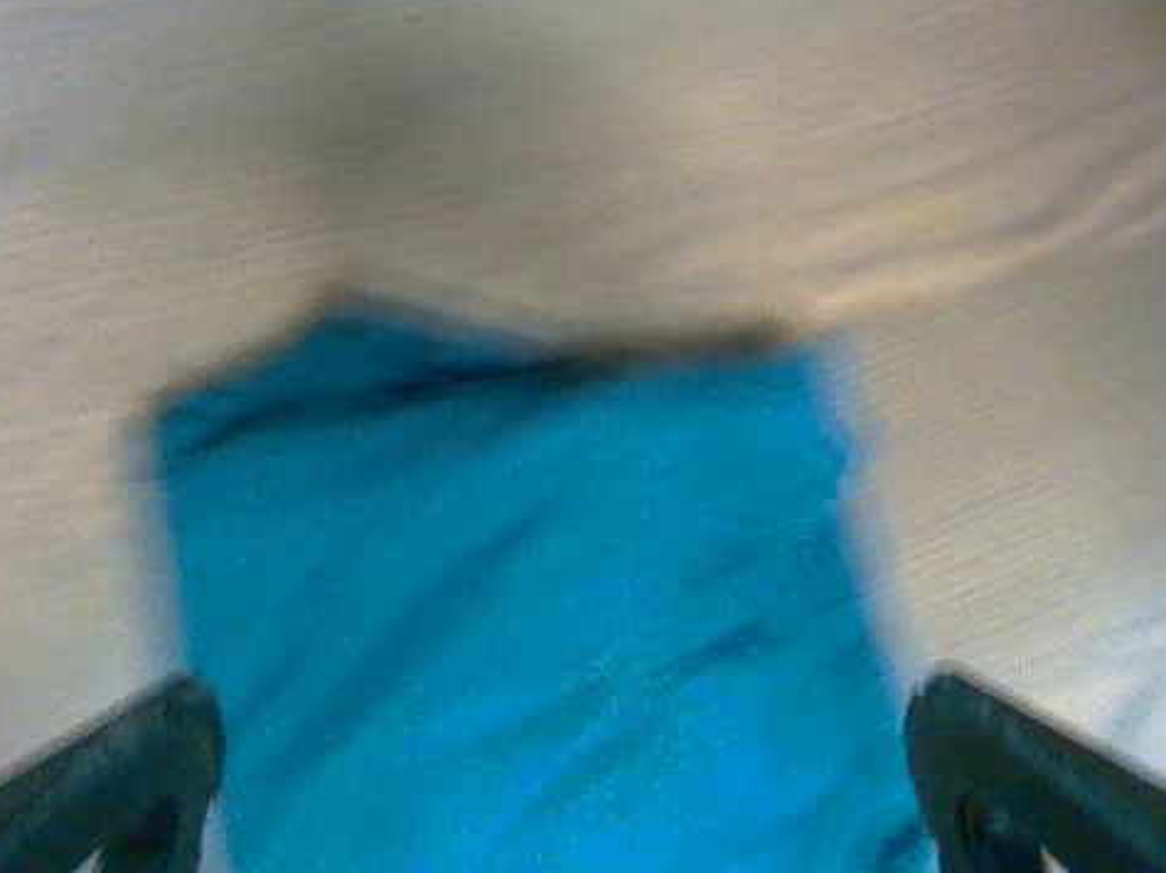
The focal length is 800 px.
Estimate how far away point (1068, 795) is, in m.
0.07
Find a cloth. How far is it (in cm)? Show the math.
Position in the image: (530, 650)
Edge pixels: (182, 590), (854, 593)
Apparent size = sqrt((854 - 182)^2 + (593 - 590)^2) = 672 px
True size: about 25.1 cm
Depth = focal length * true size / apparent size = 800 * 25.1 / 672 = 29.9 cm
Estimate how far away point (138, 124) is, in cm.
28.3
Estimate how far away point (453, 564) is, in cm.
29.2
